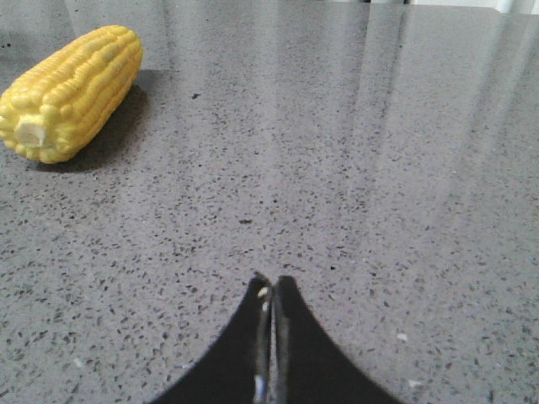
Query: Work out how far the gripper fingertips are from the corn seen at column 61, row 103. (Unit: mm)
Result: About 169 millimetres.
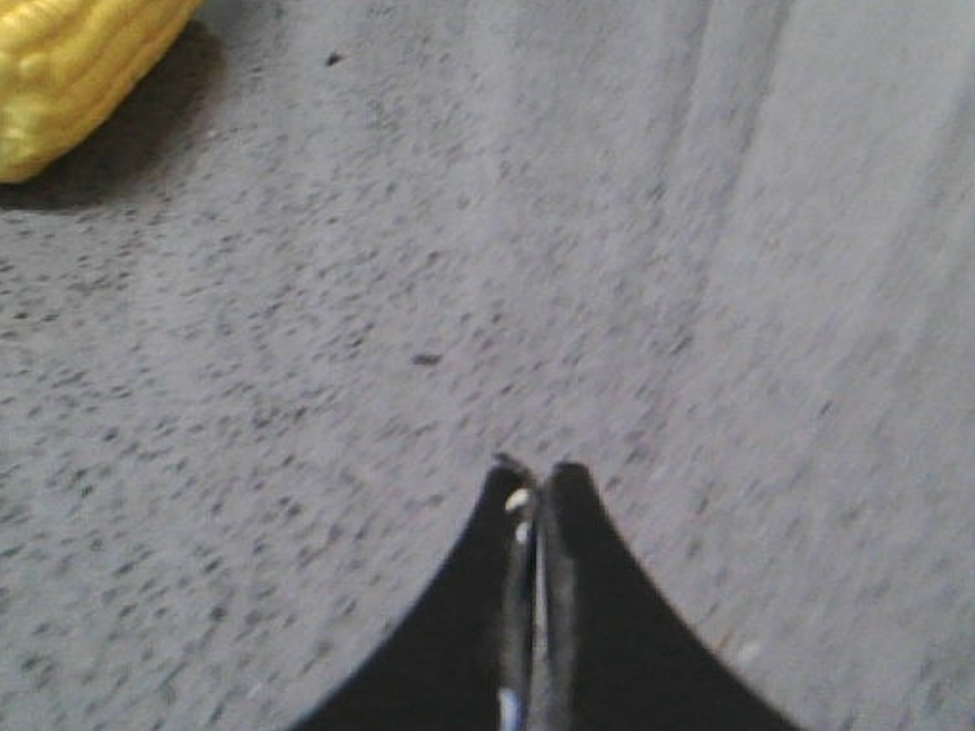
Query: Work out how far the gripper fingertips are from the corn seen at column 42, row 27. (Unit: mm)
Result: About 178 millimetres.
